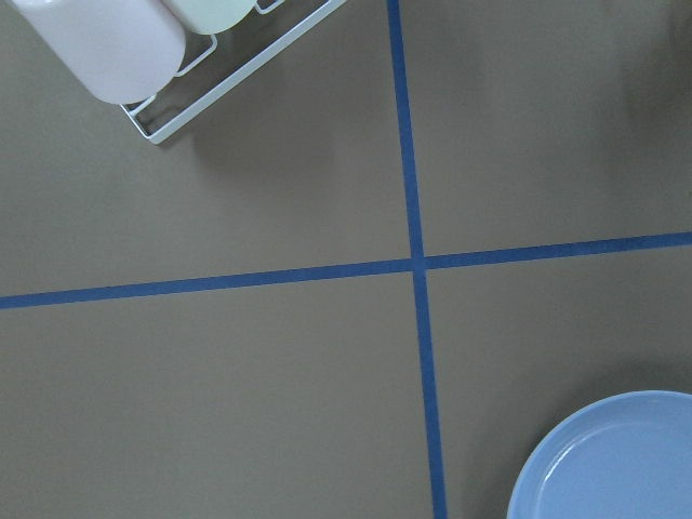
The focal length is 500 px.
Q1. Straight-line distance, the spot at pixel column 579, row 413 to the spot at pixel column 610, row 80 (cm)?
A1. Estimated: 25 centimeters.

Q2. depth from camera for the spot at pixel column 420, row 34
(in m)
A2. 0.41 meters, roughly.

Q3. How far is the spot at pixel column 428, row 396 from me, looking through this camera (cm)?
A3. Looks like 37 centimeters.

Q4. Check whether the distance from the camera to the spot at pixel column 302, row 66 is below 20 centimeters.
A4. No.

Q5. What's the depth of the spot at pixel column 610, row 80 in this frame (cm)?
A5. Approximately 39 centimeters.

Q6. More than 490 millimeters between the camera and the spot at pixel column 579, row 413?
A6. No.

